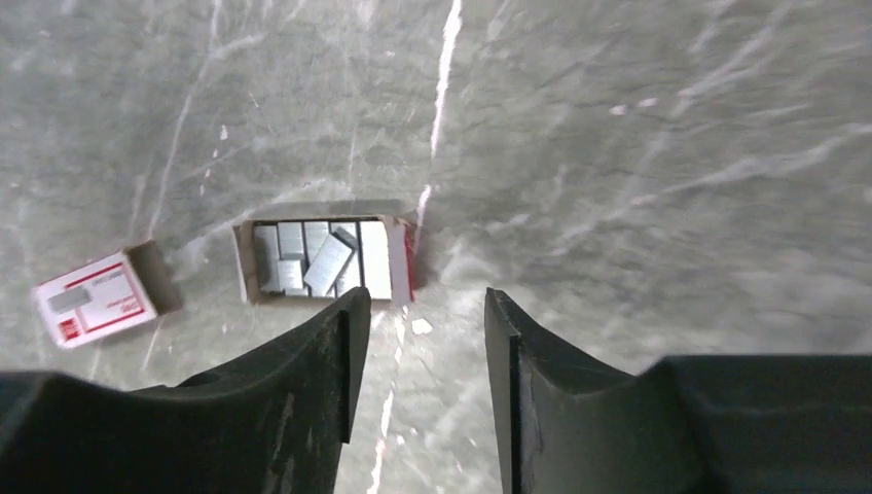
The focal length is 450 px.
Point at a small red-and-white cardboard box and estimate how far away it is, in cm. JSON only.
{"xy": [110, 295], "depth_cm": 22.0}
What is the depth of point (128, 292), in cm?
21.7
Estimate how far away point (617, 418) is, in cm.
4.7
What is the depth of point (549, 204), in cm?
18.2
